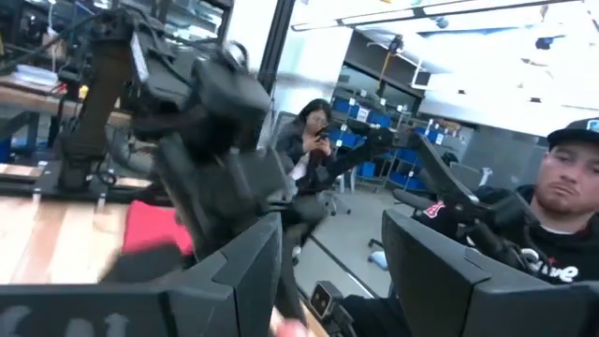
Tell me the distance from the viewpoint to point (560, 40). About 427 centimeters.
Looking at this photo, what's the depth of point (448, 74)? About 541 centimeters.
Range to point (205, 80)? About 23 centimeters.
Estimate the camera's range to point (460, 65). About 529 centimeters.
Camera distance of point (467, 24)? About 467 centimeters.
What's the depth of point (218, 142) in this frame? About 25 centimeters.
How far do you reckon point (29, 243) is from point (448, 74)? About 610 centimeters.
